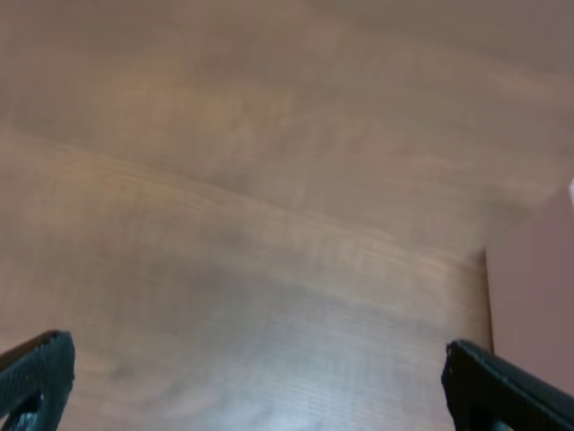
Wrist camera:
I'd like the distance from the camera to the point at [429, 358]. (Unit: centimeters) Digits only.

29.1

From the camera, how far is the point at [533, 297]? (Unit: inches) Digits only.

11.0

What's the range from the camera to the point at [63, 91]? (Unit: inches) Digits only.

14.8

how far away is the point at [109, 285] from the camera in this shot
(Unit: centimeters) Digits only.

27.2

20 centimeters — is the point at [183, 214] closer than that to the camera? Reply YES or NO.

NO.

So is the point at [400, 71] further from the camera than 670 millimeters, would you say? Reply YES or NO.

NO.

